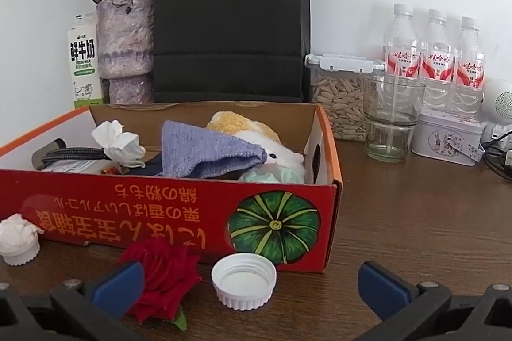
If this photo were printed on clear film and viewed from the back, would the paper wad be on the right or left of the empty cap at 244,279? right
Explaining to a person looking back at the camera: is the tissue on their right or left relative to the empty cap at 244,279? right
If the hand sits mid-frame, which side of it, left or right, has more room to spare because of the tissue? right
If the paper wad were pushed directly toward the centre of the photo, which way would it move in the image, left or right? right
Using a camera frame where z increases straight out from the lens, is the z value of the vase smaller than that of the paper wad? no
